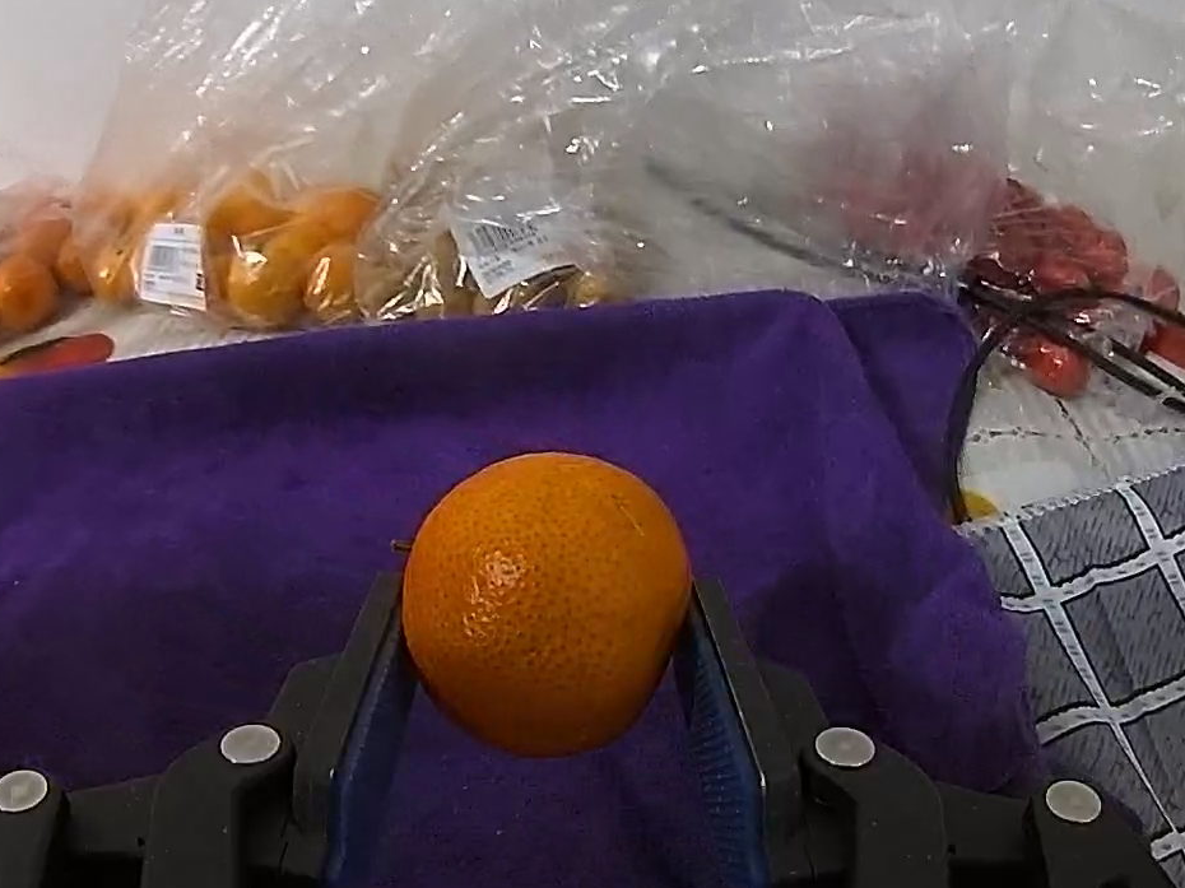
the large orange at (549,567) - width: 3.6 cm.
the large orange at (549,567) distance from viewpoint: 9.2 cm.
